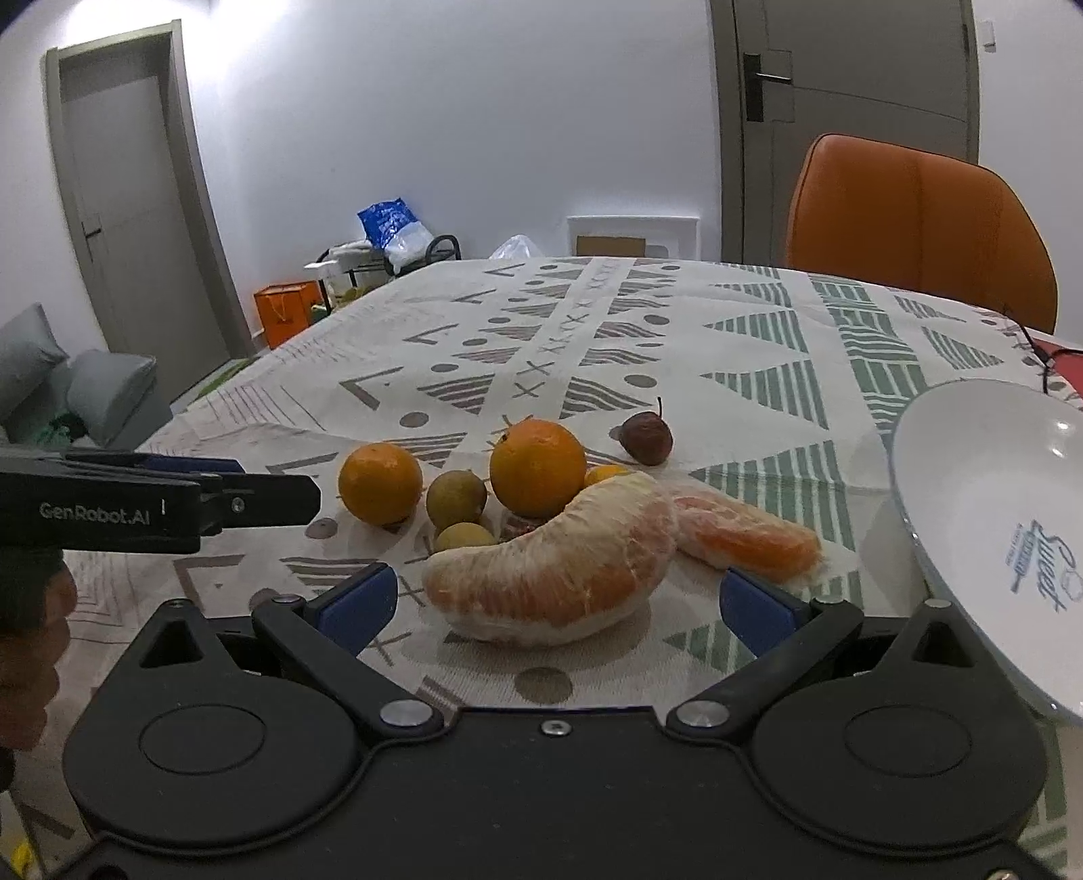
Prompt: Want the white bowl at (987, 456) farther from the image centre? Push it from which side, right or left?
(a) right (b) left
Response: (b)

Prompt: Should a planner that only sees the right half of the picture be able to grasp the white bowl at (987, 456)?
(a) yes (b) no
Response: (a)

